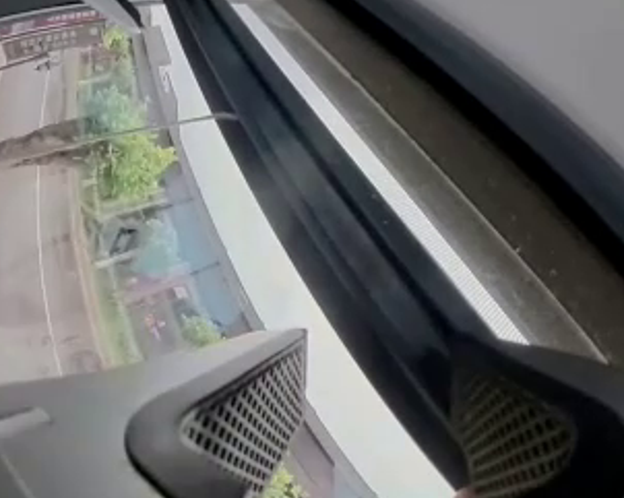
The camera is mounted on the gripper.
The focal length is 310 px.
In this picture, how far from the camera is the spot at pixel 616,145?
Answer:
26.1 cm
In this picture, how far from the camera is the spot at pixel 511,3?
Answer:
28.5 cm
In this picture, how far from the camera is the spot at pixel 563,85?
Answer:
28.6 cm
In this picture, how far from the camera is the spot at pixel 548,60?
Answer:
28.5 cm
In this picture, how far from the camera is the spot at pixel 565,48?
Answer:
25.9 cm
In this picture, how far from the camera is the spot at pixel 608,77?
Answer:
23.2 cm
